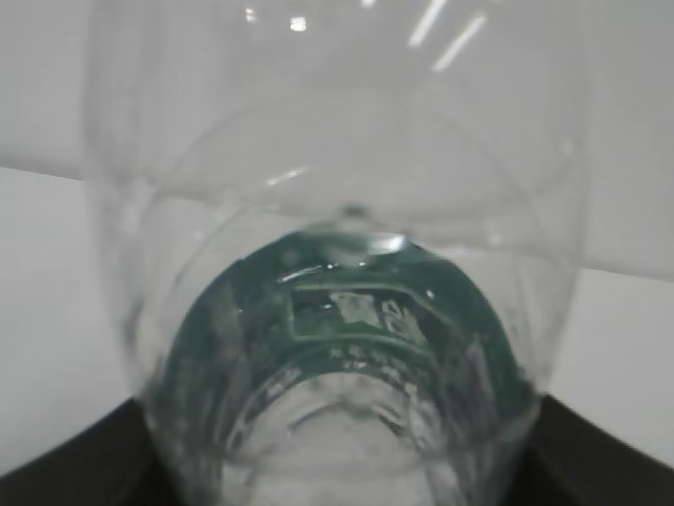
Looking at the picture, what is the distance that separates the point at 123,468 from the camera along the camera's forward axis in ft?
0.218

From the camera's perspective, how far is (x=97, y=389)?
36.2cm

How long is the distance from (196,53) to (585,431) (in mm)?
372

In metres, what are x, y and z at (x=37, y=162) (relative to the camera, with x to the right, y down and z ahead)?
(-0.373, -0.088, 0.645)

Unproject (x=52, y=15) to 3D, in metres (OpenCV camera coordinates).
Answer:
(-0.289, -0.220, 0.525)

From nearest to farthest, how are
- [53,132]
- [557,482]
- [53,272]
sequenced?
[557,482] → [53,272] → [53,132]

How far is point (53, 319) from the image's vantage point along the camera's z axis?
42.0 cm

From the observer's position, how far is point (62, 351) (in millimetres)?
390

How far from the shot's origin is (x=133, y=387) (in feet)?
1.167

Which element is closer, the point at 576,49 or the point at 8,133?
the point at 576,49

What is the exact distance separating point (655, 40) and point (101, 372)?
19.32 inches

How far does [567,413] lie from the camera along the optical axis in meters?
0.079

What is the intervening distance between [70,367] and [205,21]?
26.7 cm

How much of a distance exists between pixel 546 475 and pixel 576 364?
1.261ft

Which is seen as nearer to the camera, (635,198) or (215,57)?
(215,57)

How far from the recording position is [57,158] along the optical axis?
2.072 ft

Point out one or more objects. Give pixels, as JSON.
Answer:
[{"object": "bottle", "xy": [338, 316]}]

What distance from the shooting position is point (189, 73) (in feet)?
1.270
